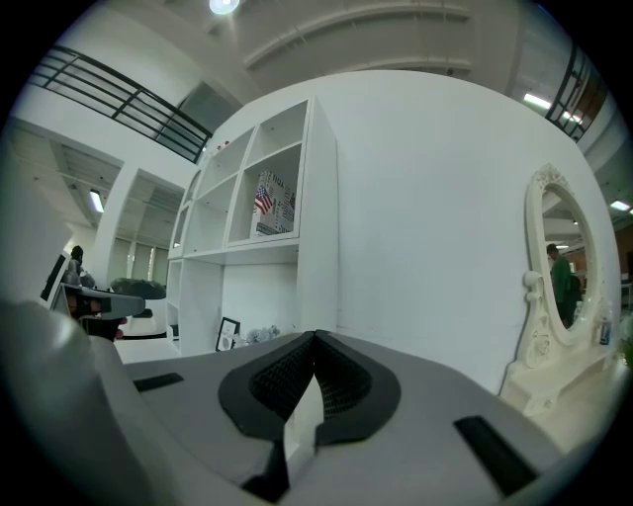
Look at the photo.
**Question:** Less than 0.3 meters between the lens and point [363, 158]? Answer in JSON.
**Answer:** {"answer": false}

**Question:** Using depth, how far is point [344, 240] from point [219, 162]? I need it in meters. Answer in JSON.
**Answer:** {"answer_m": 0.926}

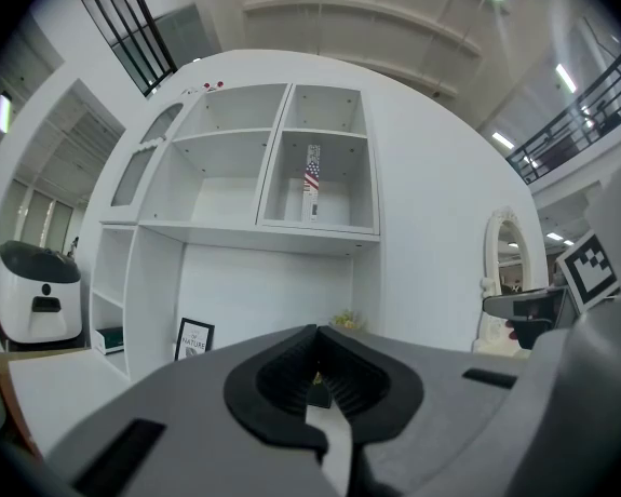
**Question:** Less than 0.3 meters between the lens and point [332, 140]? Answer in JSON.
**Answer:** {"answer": false}

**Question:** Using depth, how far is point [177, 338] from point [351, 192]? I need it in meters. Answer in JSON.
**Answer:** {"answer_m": 0.902}

